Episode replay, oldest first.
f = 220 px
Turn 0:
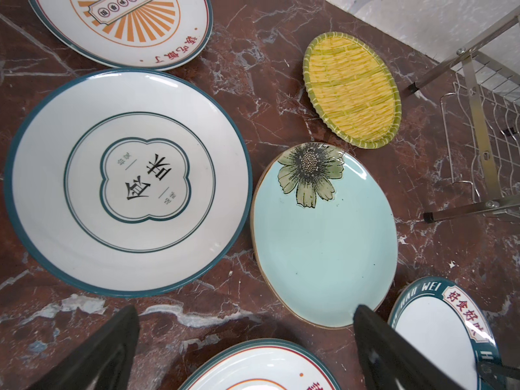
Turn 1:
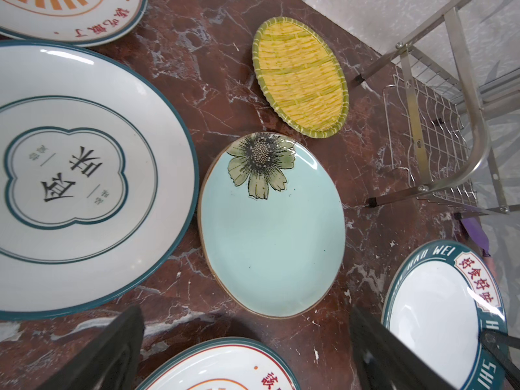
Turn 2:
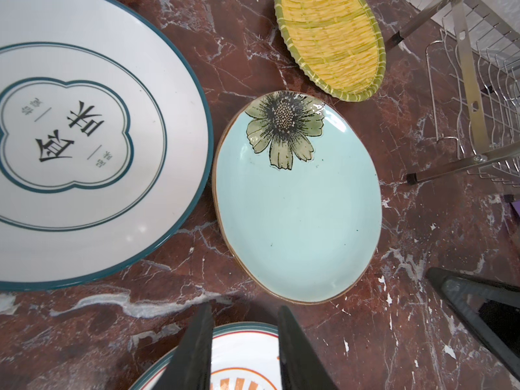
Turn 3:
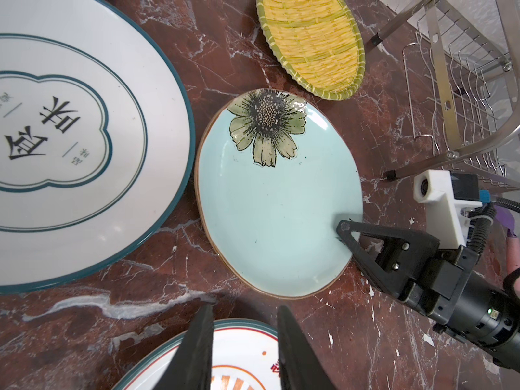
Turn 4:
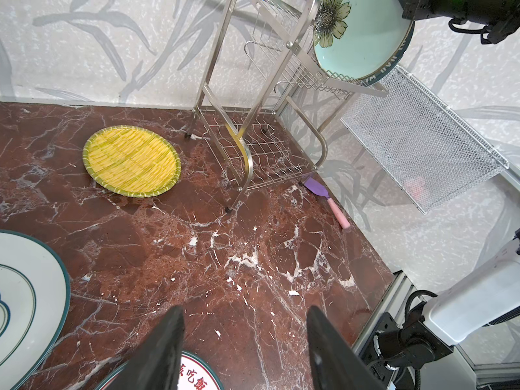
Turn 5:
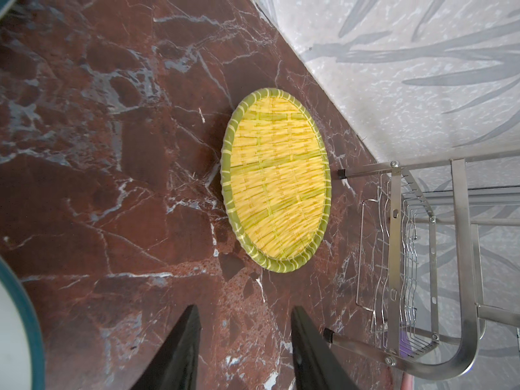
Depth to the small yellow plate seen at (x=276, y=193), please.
24.3 cm
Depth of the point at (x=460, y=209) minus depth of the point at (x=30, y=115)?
14.5 cm
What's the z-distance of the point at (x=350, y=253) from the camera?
39.1 cm
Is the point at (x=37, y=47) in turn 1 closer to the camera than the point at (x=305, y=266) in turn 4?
yes
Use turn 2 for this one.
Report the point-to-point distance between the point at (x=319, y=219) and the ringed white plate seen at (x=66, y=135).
23.4 cm
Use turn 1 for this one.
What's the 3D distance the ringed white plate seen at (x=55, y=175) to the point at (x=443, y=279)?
42.8 cm
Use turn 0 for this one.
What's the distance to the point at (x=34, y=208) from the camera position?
16.1 cm
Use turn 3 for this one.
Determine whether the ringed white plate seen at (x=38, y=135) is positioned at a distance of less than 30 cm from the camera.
yes
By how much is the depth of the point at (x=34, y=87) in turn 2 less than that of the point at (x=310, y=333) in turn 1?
12.6 cm
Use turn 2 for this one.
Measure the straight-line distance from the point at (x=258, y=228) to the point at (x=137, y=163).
11.5 cm
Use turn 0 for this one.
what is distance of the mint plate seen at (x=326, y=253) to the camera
26.8 cm
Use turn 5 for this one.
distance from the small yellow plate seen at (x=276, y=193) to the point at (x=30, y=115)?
19.7 cm
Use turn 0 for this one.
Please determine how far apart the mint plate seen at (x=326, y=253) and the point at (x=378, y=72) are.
29.4 cm
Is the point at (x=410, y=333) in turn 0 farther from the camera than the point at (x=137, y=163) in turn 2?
yes
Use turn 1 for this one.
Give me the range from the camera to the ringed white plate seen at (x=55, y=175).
16.9 cm
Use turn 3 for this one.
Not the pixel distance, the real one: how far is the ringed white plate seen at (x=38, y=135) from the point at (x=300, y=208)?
22.8 cm
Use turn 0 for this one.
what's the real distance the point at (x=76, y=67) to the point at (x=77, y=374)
26.2 cm
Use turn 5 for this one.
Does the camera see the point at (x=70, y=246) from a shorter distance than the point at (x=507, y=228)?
yes
